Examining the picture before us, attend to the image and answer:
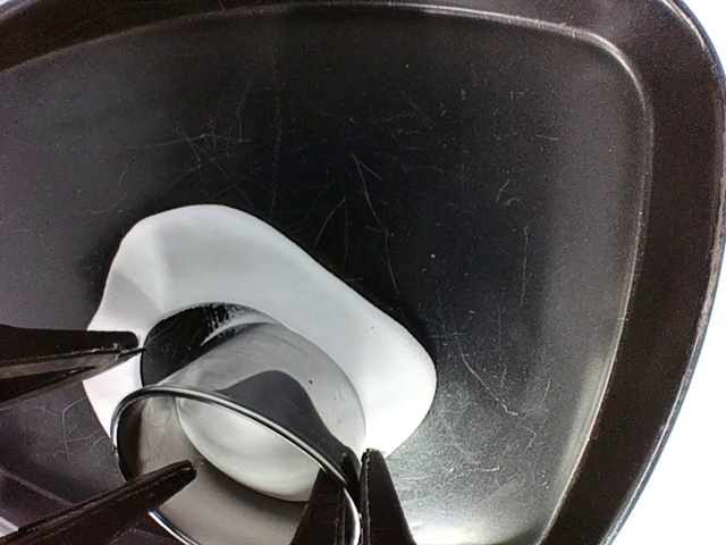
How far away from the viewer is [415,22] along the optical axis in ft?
0.291

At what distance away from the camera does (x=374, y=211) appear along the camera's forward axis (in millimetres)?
102

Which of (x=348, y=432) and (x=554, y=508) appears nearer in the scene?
(x=348, y=432)

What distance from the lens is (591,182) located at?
96mm

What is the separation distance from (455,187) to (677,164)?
0.072 meters

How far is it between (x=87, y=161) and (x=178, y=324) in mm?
62

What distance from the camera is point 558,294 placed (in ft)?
0.342

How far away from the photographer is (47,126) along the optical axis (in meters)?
0.101

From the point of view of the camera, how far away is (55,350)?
0.236 feet

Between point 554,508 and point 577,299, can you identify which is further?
point 554,508

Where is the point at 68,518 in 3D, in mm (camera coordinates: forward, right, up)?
(55, -60, -51)

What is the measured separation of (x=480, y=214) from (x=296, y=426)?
0.071 metres

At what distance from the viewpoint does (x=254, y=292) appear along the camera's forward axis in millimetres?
104

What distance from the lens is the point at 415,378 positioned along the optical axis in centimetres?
10.8

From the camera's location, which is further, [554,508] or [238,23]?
[554,508]

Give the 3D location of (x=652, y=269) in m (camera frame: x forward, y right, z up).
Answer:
(0.097, 0.093, 0.001)

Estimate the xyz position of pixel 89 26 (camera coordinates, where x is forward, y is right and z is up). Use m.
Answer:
(0.087, -0.085, 0.079)

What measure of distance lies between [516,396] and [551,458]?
34 mm

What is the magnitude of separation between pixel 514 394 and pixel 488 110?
0.085m

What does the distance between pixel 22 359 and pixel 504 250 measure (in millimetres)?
124

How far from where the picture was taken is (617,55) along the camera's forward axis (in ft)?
0.279
